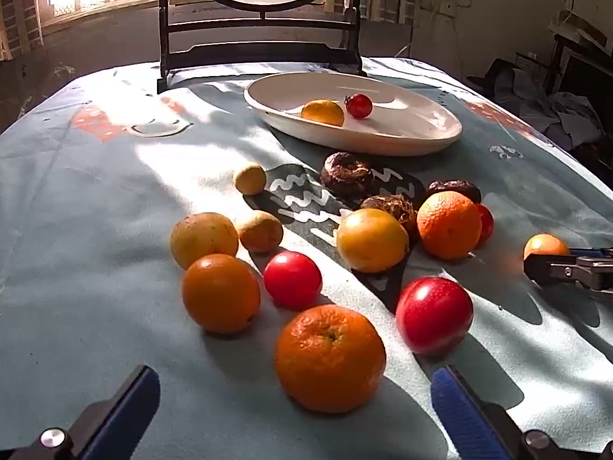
(1) Estimate the small orange fruit @ (329, 350)'s real width, not how big it looks in the image. I need it in cm. Just the number.
Solution: 4.5
(2) How far should the jaws open to grab the red tomato @ (292, 277), in cm? Just the number.
Solution: 3.0
